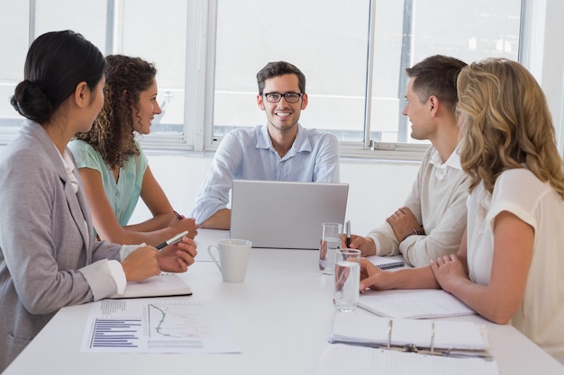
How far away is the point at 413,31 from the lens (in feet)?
13.2

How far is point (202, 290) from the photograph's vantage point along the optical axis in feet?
5.29

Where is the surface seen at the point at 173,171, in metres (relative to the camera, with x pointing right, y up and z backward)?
(-0.62, 0.09, -3.80)

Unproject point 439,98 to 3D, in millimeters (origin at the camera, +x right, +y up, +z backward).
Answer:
(542, 307, -2287)

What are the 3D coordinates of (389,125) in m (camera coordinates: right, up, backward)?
(0.66, 0.38, -4.09)

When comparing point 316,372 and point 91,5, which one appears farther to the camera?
point 91,5

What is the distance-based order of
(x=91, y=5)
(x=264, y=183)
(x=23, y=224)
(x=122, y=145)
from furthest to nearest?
(x=91, y=5) > (x=122, y=145) > (x=264, y=183) > (x=23, y=224)

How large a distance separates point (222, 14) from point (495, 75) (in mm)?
2546

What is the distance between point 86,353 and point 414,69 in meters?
1.66

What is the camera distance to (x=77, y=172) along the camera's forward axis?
1.77 meters

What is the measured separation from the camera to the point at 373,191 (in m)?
3.93

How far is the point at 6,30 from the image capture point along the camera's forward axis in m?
3.78

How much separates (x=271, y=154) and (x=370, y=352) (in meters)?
2.06

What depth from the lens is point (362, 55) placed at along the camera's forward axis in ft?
13.1

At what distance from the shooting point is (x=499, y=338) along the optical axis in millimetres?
1313

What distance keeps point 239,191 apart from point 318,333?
81cm

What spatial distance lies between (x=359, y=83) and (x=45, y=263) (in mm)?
2865

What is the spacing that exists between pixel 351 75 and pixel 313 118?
13.5 inches

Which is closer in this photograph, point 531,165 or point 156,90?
point 531,165

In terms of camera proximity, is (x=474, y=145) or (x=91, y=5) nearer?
(x=474, y=145)

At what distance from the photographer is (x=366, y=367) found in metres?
1.09

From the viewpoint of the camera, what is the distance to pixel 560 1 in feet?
12.9

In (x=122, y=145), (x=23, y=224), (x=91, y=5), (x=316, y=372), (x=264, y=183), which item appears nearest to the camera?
(x=316, y=372)
